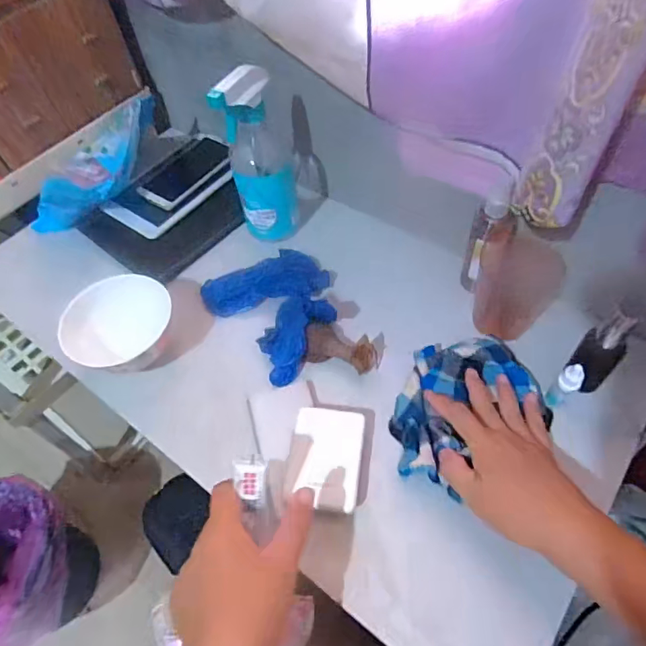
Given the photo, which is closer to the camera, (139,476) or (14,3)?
(14,3)

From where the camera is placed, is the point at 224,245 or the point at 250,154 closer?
the point at 250,154

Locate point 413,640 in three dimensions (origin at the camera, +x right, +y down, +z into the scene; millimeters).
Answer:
(72, 253, 389)

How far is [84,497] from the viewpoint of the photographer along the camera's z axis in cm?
118.8

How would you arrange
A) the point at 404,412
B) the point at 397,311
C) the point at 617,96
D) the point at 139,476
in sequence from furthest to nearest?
the point at 139,476, the point at 397,311, the point at 404,412, the point at 617,96

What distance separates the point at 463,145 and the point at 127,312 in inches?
15.57

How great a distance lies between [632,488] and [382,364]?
0.34 m

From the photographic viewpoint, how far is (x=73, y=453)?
1121 mm

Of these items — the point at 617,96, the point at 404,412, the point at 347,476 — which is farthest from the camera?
the point at 404,412

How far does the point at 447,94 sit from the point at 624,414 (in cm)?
36.3

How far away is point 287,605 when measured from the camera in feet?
1.09

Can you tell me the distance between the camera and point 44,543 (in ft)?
2.77

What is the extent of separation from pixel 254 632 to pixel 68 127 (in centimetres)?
70.5

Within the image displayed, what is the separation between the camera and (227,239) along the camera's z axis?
0.67 m

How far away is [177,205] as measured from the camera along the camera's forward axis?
2.267ft

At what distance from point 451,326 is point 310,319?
0.16 m

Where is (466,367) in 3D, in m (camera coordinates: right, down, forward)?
(0.150, 0.046, 0.507)

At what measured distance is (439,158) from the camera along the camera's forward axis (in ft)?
1.72

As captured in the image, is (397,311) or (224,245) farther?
(224,245)

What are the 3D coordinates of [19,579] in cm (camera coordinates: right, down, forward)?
(-51.3, 43.3, 82.2)

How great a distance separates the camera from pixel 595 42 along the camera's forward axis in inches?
12.73

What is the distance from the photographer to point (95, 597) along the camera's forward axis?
106.5 centimetres

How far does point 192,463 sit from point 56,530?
0.56 m
